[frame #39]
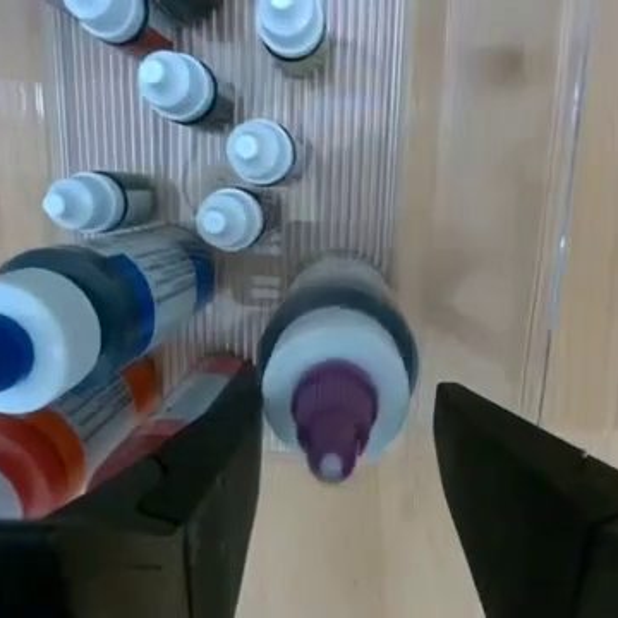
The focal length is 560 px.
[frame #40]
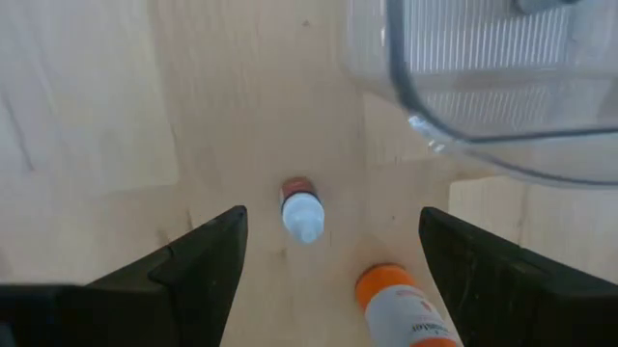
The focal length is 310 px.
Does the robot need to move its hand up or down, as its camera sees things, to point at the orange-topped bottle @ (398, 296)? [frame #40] down
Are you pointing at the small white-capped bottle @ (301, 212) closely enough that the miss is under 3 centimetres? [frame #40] Yes
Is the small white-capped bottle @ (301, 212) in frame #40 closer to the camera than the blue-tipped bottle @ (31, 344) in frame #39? No
